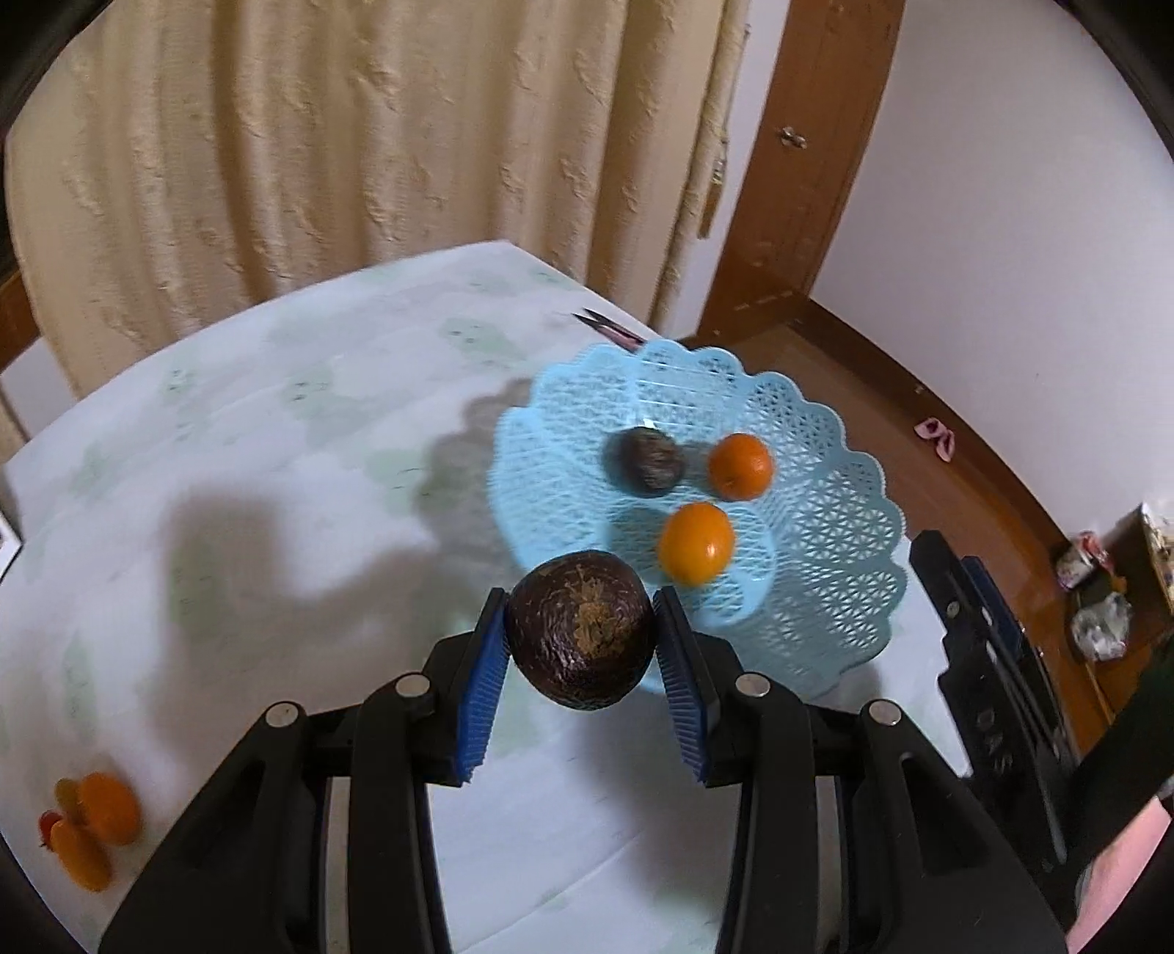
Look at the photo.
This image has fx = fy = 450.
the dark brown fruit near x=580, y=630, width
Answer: 3.7 cm
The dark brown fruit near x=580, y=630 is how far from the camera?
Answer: 10.2 cm
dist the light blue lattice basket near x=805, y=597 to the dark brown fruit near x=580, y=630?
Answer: 16.5 cm
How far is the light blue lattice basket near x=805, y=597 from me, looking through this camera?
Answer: 21.4 cm
